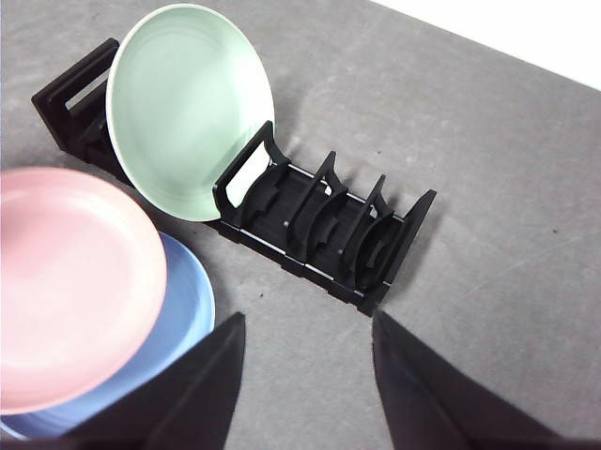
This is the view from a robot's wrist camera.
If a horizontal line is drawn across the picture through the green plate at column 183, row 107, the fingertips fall below it.
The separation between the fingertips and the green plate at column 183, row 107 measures 35.3 centimeters.
